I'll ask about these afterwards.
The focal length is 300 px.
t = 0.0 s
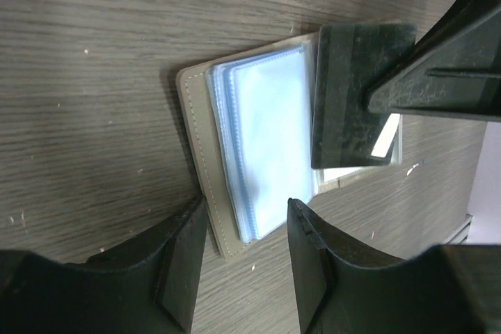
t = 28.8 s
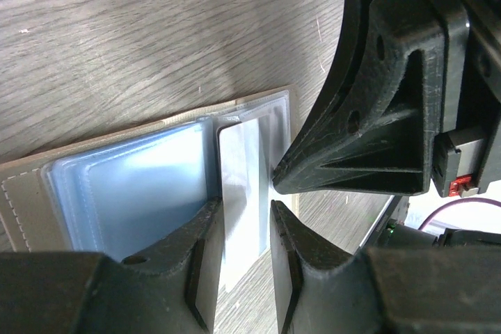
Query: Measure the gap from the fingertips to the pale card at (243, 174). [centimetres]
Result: 2.0 centimetres
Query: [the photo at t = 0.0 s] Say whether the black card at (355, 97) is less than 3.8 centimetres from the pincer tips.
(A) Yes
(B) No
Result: (B) No
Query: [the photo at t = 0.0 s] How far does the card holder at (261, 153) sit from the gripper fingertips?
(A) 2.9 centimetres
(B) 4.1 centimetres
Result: (A) 2.9 centimetres
